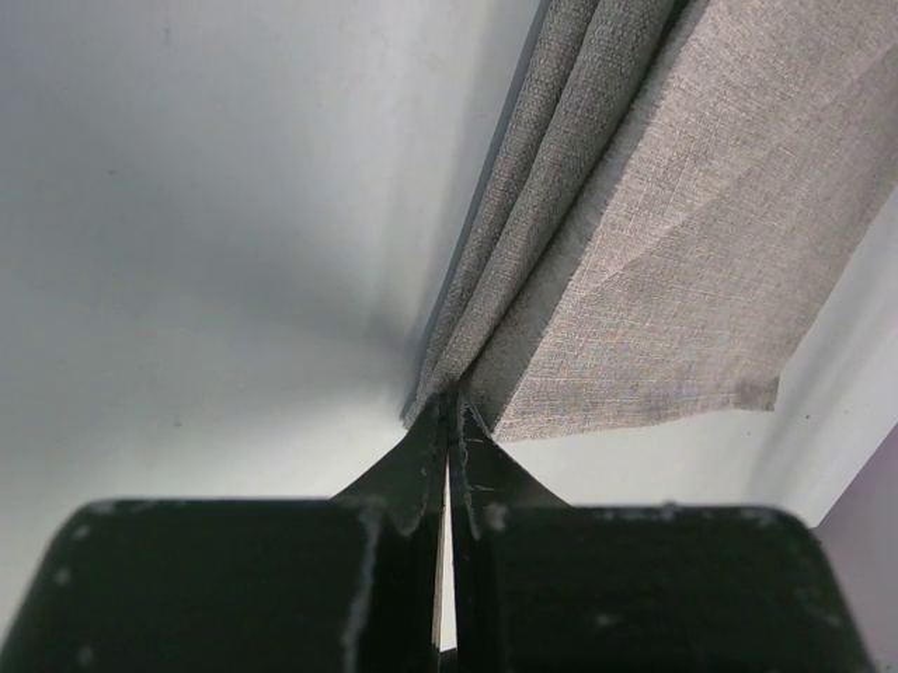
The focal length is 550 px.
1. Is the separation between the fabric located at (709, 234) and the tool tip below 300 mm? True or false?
True
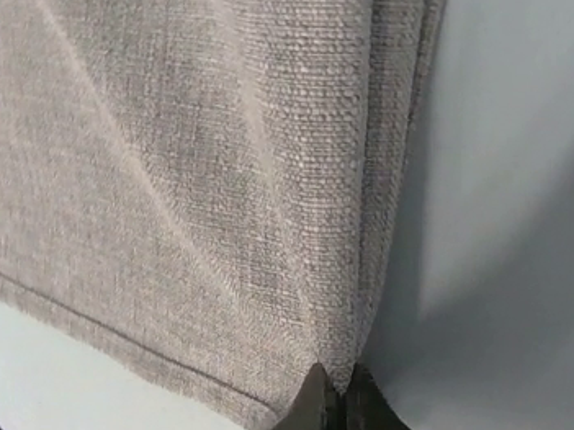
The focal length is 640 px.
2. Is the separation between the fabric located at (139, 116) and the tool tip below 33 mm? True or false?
False
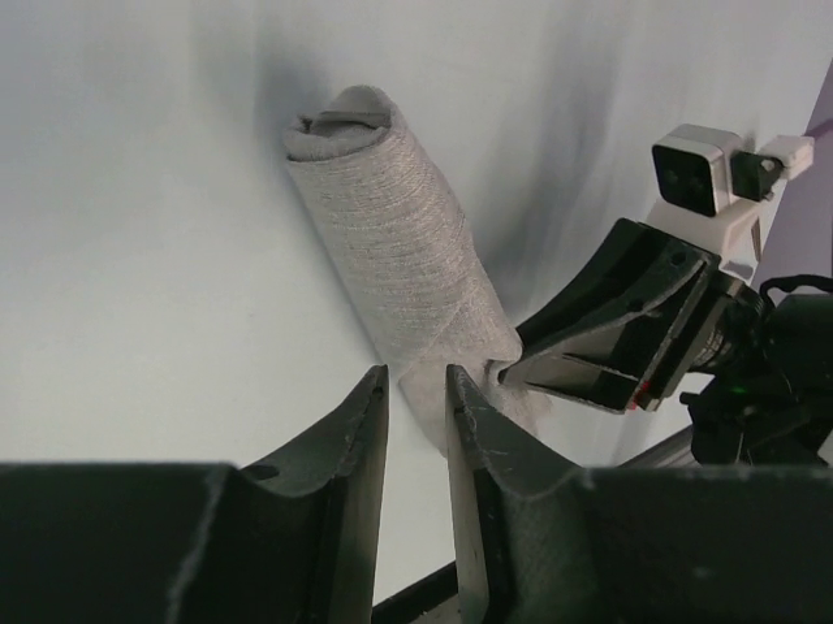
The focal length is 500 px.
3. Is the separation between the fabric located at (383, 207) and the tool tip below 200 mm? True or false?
True
